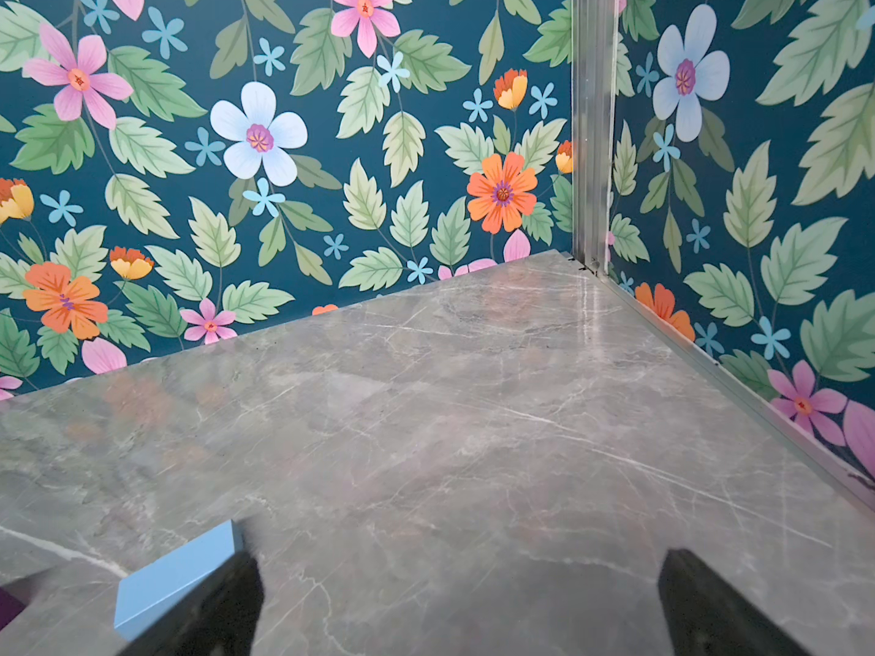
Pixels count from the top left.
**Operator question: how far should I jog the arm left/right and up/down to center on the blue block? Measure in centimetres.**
left: 15.8 centimetres, down: 12.4 centimetres

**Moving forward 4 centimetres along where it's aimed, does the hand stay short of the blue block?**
yes

